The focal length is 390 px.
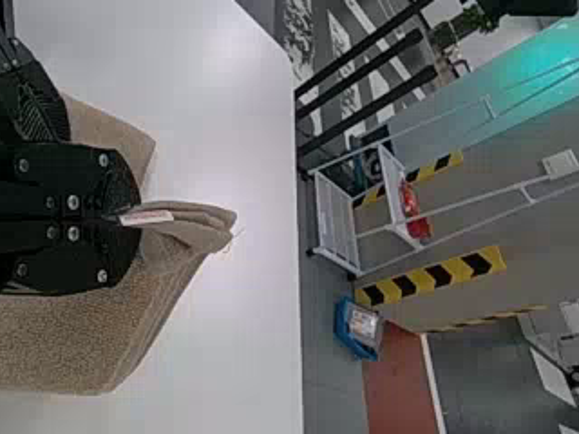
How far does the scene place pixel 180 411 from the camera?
1.076 feet

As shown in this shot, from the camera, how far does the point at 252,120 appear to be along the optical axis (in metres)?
0.595

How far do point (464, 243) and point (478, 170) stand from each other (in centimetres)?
41.7

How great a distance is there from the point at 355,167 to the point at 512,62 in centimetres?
106.5

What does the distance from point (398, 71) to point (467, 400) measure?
4768 mm

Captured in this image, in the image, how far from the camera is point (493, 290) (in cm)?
210.9

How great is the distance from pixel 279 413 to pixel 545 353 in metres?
7.300

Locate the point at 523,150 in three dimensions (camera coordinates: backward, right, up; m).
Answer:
(-1.978, 1.157, 0.327)

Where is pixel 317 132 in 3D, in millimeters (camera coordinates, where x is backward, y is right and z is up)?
(-2739, 191, 585)

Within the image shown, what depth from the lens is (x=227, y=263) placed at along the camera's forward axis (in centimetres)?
43.9

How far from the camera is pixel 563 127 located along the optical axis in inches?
74.74

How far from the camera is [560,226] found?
173.0 centimetres

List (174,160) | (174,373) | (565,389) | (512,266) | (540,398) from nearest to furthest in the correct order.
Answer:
(174,373), (174,160), (512,266), (540,398), (565,389)

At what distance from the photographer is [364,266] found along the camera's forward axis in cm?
228.8

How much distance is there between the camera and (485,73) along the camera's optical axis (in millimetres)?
2322

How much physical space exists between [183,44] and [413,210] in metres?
1.675

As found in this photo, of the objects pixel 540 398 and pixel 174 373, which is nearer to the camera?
pixel 174 373

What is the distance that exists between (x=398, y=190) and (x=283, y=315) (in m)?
1.722

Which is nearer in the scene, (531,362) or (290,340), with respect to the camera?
(290,340)

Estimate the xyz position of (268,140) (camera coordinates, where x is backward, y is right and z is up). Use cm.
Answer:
(-60.9, -3.3, 11.9)

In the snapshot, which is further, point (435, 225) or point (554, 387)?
point (554, 387)

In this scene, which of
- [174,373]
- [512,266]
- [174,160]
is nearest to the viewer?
[174,373]

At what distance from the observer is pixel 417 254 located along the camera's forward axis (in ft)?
6.852
